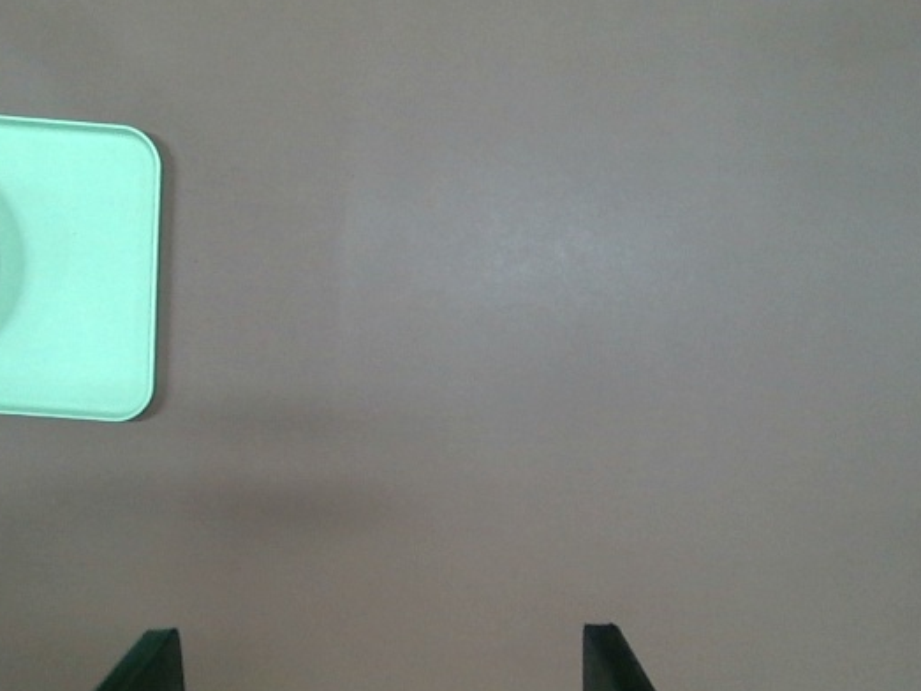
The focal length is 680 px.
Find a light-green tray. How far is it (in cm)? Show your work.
Pixel: (58, 341)
Endpoints: (2, 411), (12, 117)
Size in pixels = √((12 − 2)² + (411 − 117)²) = 294 px
Actual size ≈ 26.6 cm
Distance from the camera = focal length × actual size / size in pixels = 680 × 26.6 / 294 = 61.5 cm
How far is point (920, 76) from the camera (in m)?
0.617
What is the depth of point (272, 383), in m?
0.633
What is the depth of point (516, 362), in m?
0.636
